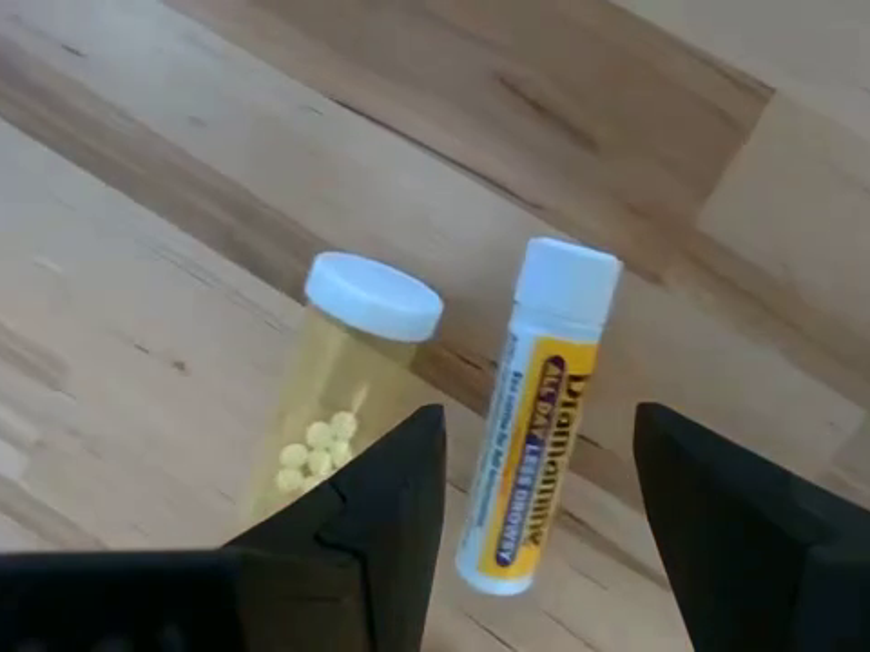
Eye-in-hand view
Input: How should I move, left or right, to get my gripper in line with the white cap? Tell me briefly.
Output: It's left for the white cap.
Input: From where this photo was taken, how far away is the yellow label, in inches? Tell me briefly.
Output: About 4.4 inches.
Input: How far does the hand have to reach forward to get level with the white cap, in inches? Tell me briefly.
Output: That'd be 0.6 inches.
Input: How far should the fingers shift up or down, in the wrist frame, to be in line with the white cap, in inches? Tell me briefly.
Output: It's 0.8 inches up.
Input: In the wrist camera image, what side-to-side and up-down translation aligns the tool tip with the yellow label, in inches? Tell me briefly.
Output: Shift 0.1 inches to the left and 0.1 inches down.
